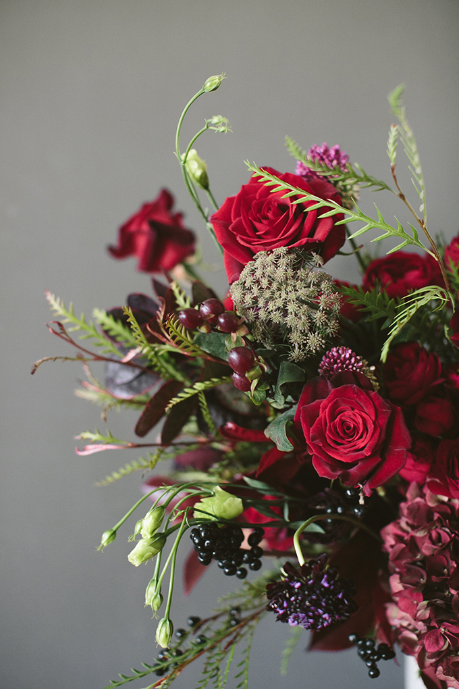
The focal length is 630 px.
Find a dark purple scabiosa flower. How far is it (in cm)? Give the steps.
Pixel: (312, 595)
Edges: (266, 593), (354, 594)
Apparent span = √((354 - 266)² + (594 - 593)²) = 88 px
Physical span ≈ 5.7 cm
Distance = focal length × physical span / apparent span = 630 × 5.7 / 88 = 40.8 cm
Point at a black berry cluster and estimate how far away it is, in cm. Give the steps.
Pixel: (227, 548)
Edges: (190, 536), (259, 558)
Apparent span = √((259 - 190)² + (558 - 536)²) = 72 px
Physical span ≈ 4.9 cm
Distance = focal length × physical span / apparent span = 630 × 4.9 / 72 = 42.9 cm
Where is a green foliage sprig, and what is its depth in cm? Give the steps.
Pixel: (341, 209)
Edges: (246, 163), (434, 255)
Apparent span = √((434 - 246)² + (255 - 163)²) = 209 px
Physical span ≈ 12.6 cm
Distance = focal length × physical span / apparent span = 630 × 12.6 / 209 = 38.0 cm
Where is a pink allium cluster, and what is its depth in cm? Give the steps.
Pixel: (324, 159)
Edges: (295, 169), (345, 152)
Apparent span = √((345 - 295)² + (169 - 152)²) = 53 px
Physical span ≈ 3.8 cm
Distance = focal length × physical span / apparent span = 630 × 3.8 / 53 = 45.2 cm
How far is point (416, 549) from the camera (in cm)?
43.5
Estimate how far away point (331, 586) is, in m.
0.410
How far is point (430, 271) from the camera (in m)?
0.496
